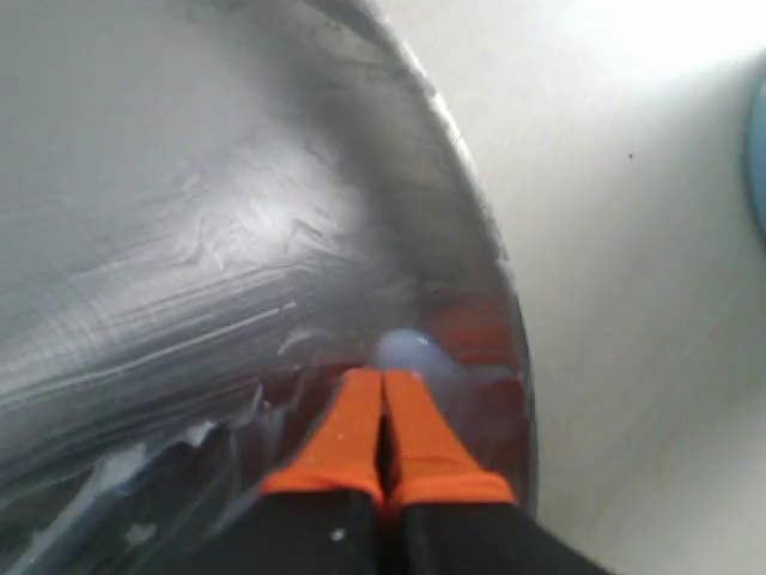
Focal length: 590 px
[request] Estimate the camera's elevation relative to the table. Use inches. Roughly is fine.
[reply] 5 inches
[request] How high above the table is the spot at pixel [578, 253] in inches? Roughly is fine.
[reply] 0 inches
